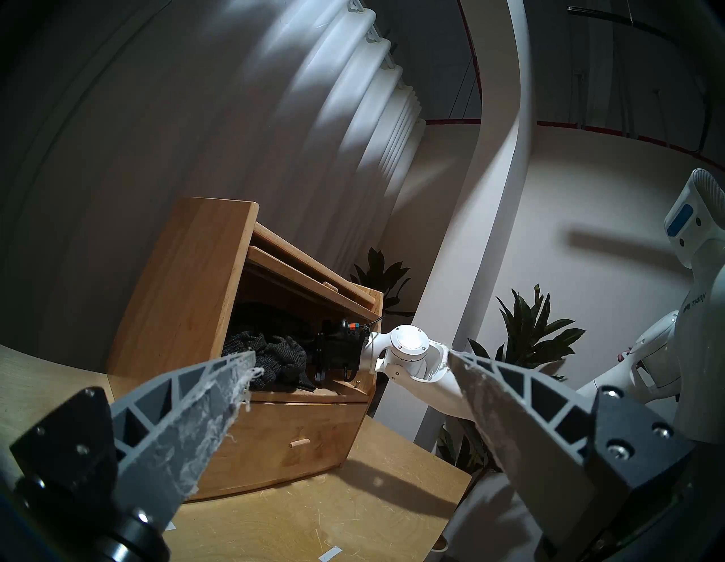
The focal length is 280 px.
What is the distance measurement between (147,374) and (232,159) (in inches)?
39.25

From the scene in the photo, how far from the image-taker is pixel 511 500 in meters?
1.246

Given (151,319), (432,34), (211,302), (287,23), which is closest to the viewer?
(211,302)

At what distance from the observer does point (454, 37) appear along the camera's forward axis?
2.568 metres

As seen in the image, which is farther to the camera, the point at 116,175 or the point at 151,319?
the point at 116,175

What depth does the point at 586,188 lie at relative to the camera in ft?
5.413

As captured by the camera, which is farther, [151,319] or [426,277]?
[426,277]

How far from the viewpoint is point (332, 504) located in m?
0.419

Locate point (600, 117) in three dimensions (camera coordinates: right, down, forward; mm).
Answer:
(2132, -1412, 1921)

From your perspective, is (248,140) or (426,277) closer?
(248,140)

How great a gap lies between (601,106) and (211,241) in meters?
3.045

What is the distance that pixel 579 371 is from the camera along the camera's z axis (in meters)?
1.381

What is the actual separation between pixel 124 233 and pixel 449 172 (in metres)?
2.206

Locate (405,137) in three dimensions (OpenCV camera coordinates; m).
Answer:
(0.380, -1.104, 2.081)

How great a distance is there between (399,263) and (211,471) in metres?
1.487

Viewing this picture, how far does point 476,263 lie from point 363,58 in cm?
145.7

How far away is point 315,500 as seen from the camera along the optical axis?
0.412 m

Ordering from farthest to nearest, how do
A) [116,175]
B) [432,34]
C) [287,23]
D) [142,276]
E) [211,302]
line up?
1. [432,34]
2. [287,23]
3. [116,175]
4. [142,276]
5. [211,302]

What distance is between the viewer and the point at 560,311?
1.522m

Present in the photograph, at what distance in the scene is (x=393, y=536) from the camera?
0.384 meters

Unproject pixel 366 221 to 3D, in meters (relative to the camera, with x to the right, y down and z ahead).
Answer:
(0.066, -0.411, 1.930)

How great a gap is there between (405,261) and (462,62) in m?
2.587

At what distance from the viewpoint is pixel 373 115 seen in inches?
69.28
